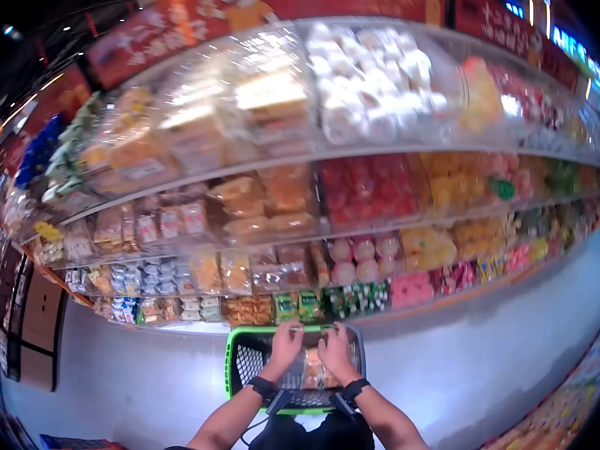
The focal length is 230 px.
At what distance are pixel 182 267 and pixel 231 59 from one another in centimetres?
75.2

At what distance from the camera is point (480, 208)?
531 millimetres

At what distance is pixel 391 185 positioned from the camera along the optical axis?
552 mm

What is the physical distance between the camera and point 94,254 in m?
0.550

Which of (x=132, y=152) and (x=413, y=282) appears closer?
(x=132, y=152)

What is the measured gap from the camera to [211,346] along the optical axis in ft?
4.154

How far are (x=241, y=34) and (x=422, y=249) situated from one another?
2.738ft

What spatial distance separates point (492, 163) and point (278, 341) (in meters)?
0.795

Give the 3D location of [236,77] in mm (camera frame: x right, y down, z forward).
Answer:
(-92, -221, 283)

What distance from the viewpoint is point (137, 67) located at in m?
0.362

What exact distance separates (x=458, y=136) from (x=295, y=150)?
0.328 metres

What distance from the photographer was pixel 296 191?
1.806 feet

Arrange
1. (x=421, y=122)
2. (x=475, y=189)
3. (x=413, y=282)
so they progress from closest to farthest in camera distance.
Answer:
(x=421, y=122)
(x=475, y=189)
(x=413, y=282)

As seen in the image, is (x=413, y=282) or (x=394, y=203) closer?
(x=394, y=203)

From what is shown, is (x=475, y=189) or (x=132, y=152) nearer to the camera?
(x=132, y=152)

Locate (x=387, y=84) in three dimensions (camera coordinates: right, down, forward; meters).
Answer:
(0.161, -0.253, 0.337)

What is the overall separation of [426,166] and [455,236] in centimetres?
39.5

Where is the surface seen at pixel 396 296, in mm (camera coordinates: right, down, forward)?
(417, 304, 894)

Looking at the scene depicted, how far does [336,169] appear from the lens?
22.93 inches

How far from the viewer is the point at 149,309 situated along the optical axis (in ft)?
3.054

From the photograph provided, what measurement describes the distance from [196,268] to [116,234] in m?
0.312

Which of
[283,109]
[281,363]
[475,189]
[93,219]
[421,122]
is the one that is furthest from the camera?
[93,219]

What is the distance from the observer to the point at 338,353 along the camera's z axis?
46.4 cm
